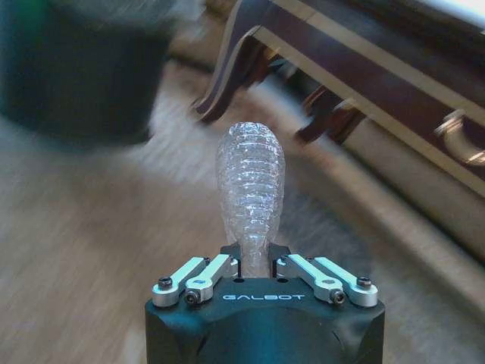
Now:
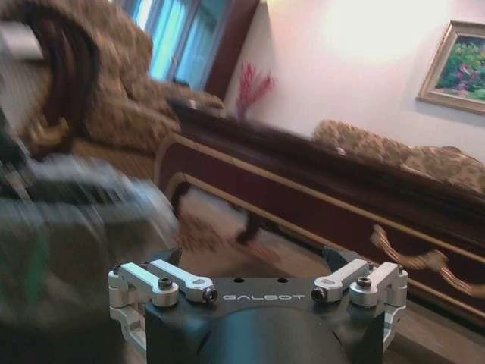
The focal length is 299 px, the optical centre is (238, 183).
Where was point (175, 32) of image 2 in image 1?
out of view
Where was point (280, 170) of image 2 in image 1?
[359, 31]
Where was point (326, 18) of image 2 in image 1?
out of view
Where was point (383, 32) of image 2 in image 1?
out of view
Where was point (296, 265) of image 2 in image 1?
[348, 177]
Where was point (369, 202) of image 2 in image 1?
[453, 81]
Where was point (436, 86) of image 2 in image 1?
out of view
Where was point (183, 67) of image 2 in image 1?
out of view
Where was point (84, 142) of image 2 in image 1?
out of view
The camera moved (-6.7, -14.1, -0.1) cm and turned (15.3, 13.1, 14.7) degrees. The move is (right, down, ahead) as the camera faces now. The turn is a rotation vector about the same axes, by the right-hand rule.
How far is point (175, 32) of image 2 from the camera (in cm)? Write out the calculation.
Match in image 1: out of view, so can't triangulate
Depth ≈ 325.6 cm
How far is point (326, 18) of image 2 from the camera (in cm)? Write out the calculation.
Match in image 1: out of view, so can't triangulate
Depth ≈ 287.7 cm
